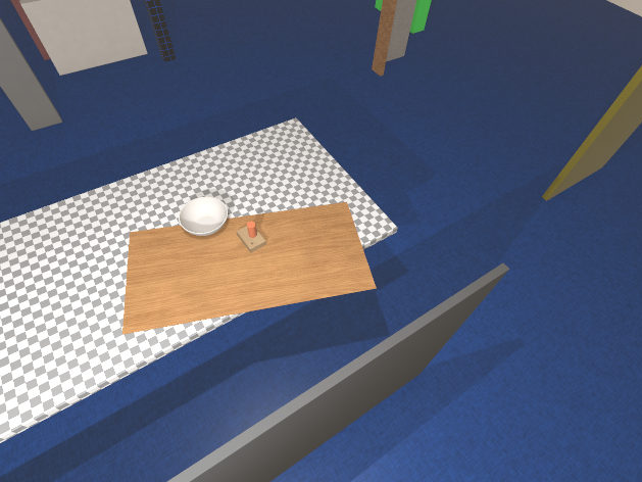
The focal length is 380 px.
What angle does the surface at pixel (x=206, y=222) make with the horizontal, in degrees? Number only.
0
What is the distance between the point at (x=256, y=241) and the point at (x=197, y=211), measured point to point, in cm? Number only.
22.4
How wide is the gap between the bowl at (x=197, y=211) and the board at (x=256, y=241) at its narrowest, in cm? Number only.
4.1
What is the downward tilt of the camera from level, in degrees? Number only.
54
